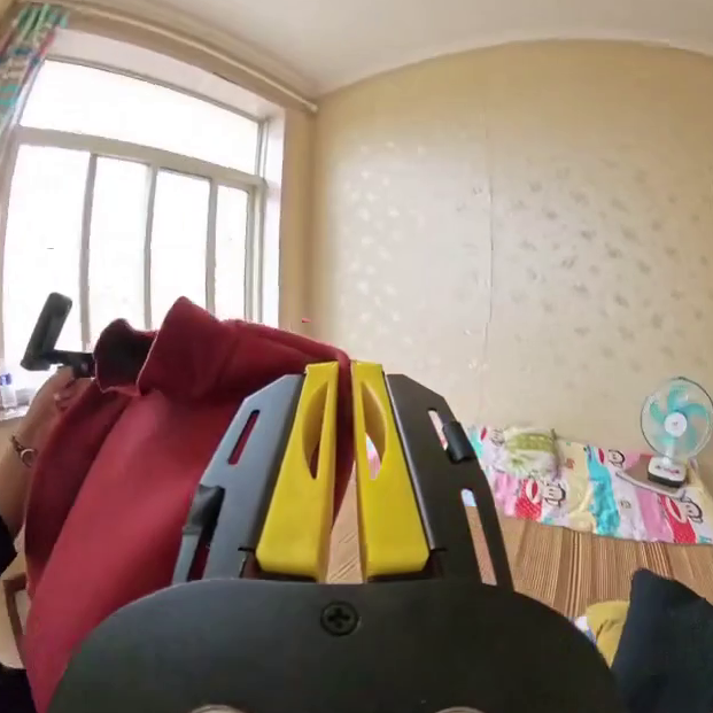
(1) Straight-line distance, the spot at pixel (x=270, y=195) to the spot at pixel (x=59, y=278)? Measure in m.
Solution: 1.811 metres.
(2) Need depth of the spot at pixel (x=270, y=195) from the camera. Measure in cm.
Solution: 255.3 centimetres.
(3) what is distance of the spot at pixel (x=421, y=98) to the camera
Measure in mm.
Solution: 1999 millimetres.
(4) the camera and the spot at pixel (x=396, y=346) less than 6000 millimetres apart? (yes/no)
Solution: Yes.
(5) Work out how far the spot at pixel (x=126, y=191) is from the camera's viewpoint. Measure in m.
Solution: 1.672 metres.
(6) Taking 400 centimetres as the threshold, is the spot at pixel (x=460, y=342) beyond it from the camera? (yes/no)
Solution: No.
